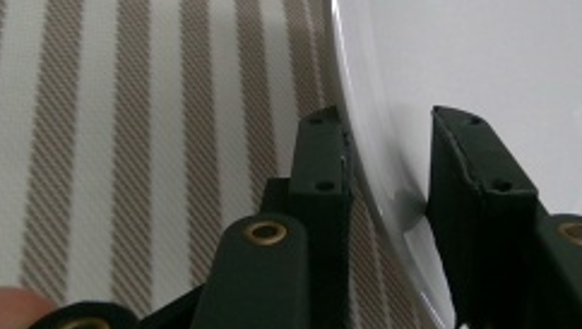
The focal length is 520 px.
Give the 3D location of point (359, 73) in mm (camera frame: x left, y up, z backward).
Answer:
(-13, 17, -93)

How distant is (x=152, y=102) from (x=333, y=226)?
0.126 metres

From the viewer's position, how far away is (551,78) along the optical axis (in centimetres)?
17.2

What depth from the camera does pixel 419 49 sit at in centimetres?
13.8

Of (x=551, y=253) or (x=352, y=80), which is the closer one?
(x=551, y=253)

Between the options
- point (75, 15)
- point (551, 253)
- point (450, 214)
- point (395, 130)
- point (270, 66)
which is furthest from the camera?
point (270, 66)

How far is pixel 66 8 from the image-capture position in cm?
18.5

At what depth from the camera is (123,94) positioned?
182 mm

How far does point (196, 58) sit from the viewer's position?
20.0cm

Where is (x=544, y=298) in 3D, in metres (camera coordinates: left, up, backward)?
(-0.032, -0.017, -0.065)

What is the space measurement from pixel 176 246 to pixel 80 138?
45mm

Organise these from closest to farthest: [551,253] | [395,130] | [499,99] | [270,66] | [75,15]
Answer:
1. [551,253]
2. [395,130]
3. [499,99]
4. [75,15]
5. [270,66]

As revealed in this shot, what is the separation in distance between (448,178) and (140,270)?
0.109m

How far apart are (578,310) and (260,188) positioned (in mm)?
142

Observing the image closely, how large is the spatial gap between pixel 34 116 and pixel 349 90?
11.7cm

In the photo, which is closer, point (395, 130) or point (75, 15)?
point (395, 130)

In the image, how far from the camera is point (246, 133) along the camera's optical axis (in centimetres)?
19.8

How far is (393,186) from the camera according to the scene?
0.094 m

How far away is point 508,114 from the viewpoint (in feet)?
0.524

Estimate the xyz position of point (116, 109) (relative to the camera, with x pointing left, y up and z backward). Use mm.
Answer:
(57, 19, -179)

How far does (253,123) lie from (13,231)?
0.085m

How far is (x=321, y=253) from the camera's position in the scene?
7.8 cm

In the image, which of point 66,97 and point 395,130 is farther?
point 66,97
